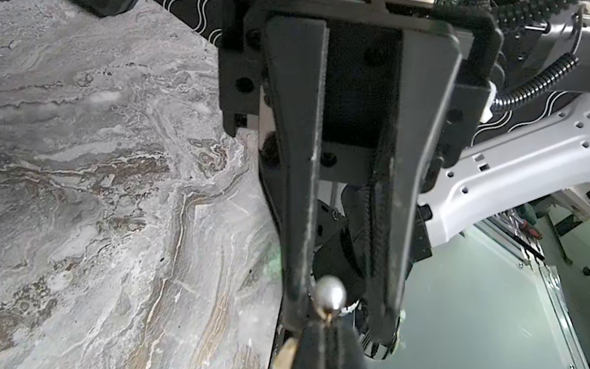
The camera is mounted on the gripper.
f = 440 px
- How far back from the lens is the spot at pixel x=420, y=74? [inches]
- 5.1 in.
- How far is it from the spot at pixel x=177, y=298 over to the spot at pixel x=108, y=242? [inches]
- 2.7 in.
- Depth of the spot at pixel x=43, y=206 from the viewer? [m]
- 0.363 m.
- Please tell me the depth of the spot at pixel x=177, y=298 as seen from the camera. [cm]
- 38.9 cm.
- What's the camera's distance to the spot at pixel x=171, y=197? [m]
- 0.440 m.
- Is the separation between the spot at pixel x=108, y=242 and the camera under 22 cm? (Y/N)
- N.
